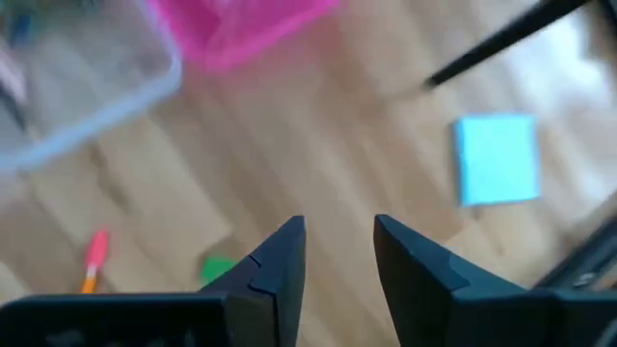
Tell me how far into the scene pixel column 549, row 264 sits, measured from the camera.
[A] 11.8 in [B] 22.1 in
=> A
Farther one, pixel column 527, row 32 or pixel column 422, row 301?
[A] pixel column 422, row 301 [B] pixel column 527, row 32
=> B
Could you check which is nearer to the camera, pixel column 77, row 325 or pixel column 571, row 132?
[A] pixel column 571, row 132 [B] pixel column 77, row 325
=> B
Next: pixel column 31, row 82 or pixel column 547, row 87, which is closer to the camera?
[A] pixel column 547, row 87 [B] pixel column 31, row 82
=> B
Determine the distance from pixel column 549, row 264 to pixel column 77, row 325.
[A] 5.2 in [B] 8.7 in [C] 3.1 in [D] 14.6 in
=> D
